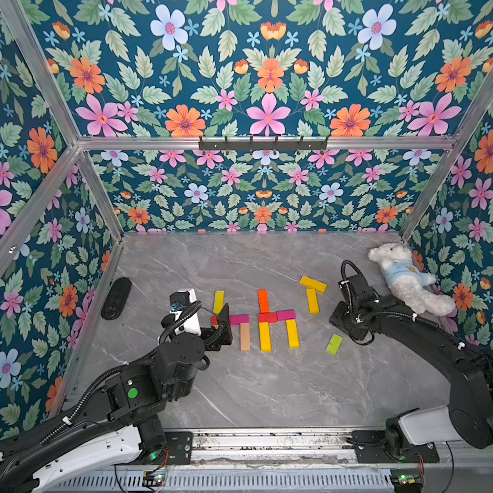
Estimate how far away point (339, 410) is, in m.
0.812
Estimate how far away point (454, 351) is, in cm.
48.1
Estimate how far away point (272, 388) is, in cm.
85.3
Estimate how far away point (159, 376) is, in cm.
48.1
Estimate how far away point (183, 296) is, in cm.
54.8
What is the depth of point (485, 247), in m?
0.874
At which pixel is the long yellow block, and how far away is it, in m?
(219, 297), 1.026 m
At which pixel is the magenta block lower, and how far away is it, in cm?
(285, 315), 98.2 cm
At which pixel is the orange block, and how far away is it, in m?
(263, 298), 1.021 m
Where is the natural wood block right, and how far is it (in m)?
(245, 328), 0.954 m
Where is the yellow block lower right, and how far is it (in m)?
(265, 330), 0.942 m
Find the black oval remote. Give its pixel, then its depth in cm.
(116, 299), 99.7 cm
